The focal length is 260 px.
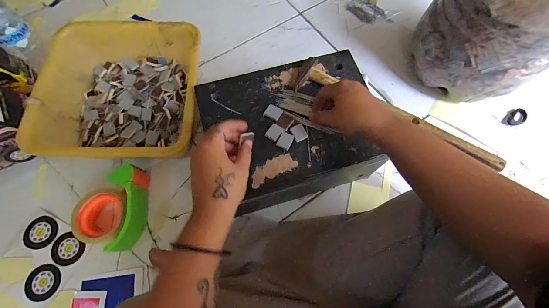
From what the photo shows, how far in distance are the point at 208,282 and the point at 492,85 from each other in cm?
58.4

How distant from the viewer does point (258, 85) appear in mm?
437

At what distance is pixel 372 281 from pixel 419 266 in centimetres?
6.3

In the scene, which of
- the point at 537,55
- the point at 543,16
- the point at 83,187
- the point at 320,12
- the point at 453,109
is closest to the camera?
the point at 543,16

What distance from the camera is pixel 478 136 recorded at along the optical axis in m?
0.552

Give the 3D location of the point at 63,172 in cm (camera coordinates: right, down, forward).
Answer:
(-42.4, 3.7, 52.4)

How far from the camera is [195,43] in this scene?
47.9cm

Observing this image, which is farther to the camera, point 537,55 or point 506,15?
point 537,55

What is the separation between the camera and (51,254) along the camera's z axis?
46.7 cm

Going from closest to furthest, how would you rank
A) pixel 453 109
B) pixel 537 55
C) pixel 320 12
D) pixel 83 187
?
pixel 537 55
pixel 83 187
pixel 453 109
pixel 320 12

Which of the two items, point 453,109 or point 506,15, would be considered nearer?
point 506,15

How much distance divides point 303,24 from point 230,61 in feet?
0.704

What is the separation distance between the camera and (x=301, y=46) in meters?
0.628

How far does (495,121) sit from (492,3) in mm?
275

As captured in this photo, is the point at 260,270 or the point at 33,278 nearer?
the point at 260,270

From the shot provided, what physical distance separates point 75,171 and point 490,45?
795 millimetres

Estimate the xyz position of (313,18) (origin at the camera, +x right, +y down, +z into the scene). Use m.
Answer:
(0.101, -0.353, 0.676)

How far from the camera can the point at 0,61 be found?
19.61 inches

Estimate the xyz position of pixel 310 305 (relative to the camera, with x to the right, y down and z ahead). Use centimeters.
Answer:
(4.8, 20.4, 35.1)

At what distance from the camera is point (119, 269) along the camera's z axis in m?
0.463

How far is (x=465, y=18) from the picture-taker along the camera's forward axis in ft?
1.459

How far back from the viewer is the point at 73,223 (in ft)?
1.462

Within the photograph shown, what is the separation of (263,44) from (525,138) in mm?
611
